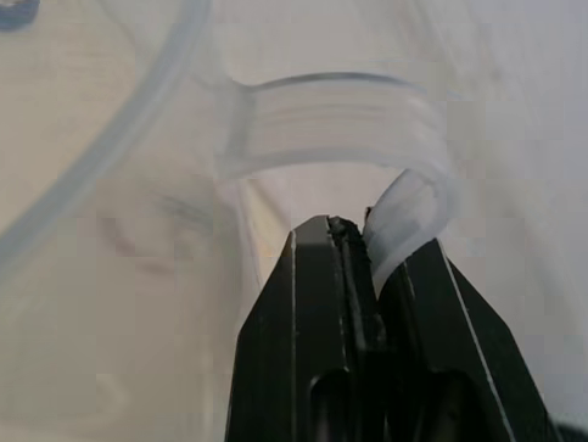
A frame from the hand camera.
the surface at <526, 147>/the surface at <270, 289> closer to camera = the surface at <270, 289>
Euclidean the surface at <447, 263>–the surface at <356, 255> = 1.3 centimeters
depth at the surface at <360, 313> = 6.5 centimeters
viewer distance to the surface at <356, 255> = 7.4 centimeters
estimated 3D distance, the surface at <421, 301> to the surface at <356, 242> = 1.5 centimeters
